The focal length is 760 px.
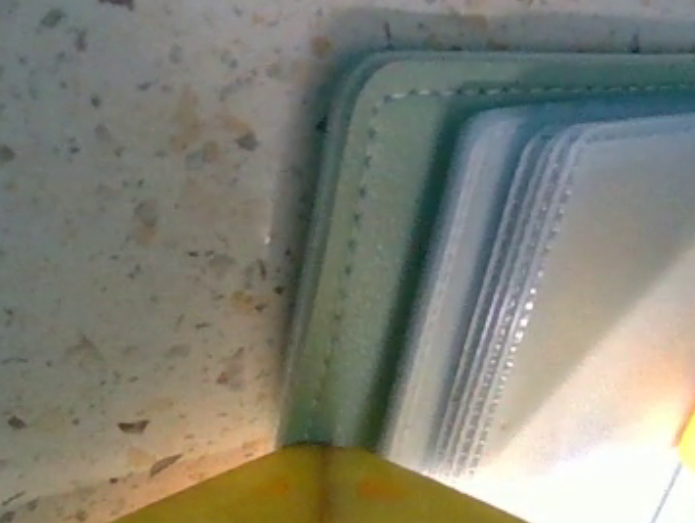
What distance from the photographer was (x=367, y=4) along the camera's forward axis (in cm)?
6.8

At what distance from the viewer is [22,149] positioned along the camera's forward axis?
0.193ft

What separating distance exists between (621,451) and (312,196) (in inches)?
2.78

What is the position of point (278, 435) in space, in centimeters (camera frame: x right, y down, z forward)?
(-0.8, 2.0, 9.0)

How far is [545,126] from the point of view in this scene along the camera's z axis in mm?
76

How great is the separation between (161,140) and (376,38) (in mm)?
22

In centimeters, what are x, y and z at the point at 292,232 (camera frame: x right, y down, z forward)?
(-0.6, -0.3, 7.7)

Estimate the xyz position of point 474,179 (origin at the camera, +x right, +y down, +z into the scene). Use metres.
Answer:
(0.012, -0.008, 0.075)

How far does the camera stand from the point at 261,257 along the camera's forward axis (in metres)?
0.08

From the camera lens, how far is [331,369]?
85 millimetres

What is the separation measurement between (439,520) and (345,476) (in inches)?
0.49

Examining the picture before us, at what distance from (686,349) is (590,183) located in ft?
0.15

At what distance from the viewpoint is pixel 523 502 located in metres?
0.11

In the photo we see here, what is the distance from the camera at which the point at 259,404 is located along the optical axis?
8.8 cm

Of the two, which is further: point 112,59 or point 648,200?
point 648,200

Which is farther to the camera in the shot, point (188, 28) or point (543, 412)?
point (543, 412)

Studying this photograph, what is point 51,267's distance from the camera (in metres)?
0.07

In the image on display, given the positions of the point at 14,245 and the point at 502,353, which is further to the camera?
the point at 502,353

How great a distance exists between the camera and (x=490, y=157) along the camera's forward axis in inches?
2.93

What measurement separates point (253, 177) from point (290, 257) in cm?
1.1
